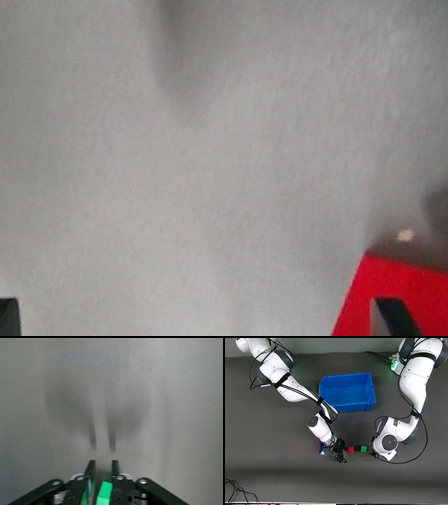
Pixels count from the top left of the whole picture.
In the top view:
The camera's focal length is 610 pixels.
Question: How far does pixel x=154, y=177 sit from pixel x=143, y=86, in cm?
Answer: Looks like 3.8 cm.

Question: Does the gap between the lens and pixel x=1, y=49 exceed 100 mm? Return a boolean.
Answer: True

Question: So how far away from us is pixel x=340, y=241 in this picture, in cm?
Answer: 17.6 cm or so.

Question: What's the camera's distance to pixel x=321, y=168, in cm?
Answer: Somewhere near 15.9 cm.

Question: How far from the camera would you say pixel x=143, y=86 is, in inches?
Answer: About 6.7 in.

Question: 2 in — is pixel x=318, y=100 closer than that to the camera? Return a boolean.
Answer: False

